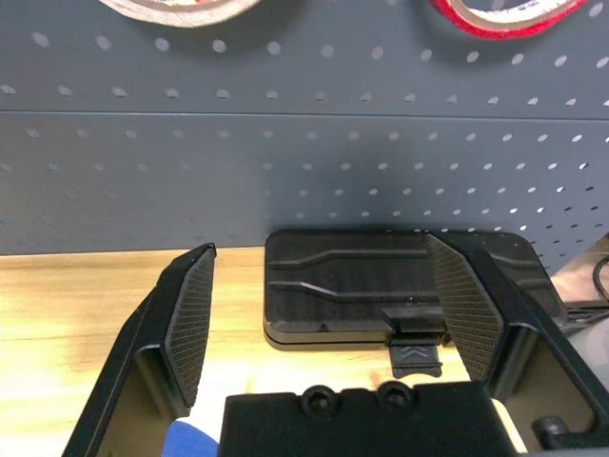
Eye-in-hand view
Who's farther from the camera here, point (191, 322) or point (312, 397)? point (191, 322)
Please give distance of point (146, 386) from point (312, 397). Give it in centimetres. 3.8
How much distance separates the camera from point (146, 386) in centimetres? 7.9
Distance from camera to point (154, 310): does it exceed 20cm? Nope
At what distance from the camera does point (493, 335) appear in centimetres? 8.4
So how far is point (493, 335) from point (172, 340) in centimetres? 7.1
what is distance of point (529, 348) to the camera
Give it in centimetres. 7.9
